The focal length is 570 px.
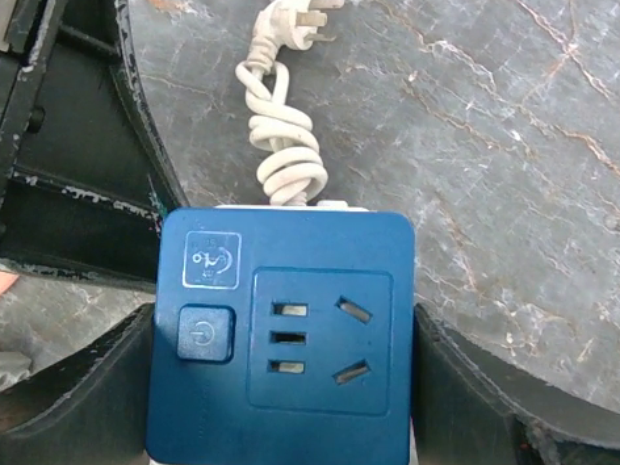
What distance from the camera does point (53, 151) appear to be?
5.80 inches

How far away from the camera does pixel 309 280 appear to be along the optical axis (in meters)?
0.127

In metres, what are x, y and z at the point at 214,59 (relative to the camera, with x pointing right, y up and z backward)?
(-0.052, 0.094, -0.309)

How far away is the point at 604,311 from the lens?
0.863 ft

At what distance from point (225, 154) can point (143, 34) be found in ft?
0.285

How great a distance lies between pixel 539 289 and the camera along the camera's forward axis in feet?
0.879

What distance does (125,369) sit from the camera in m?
0.109

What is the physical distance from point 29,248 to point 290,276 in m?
0.073

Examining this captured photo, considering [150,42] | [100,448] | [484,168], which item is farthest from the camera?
[150,42]

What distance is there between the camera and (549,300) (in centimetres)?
26.7

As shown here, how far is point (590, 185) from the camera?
0.275 m

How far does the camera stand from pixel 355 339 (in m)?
0.124

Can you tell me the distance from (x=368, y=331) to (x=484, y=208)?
173mm

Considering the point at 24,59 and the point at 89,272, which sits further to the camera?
the point at 89,272

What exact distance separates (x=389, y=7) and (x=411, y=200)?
10.6 cm

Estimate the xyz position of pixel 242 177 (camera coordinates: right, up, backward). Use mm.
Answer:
(-35, 28, -294)

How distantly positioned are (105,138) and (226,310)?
65 millimetres

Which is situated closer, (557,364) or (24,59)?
(24,59)

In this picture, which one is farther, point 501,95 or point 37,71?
point 501,95

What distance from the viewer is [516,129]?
0.284m

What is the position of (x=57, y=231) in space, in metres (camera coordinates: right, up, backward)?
(-0.069, 0.000, -0.152)

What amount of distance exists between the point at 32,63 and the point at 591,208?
24.5 centimetres

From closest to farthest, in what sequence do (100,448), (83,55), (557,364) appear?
(100,448) → (83,55) → (557,364)
